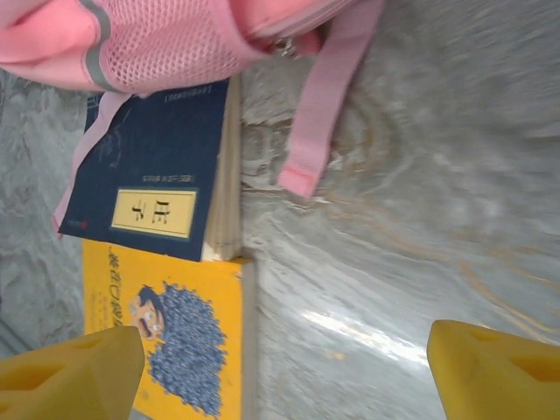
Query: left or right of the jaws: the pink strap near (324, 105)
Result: Right.
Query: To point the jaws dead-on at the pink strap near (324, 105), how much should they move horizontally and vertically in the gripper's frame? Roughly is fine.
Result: Right 0.02 m / up 0.04 m.
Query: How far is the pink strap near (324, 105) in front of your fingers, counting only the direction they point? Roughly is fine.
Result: About 0.13 m.
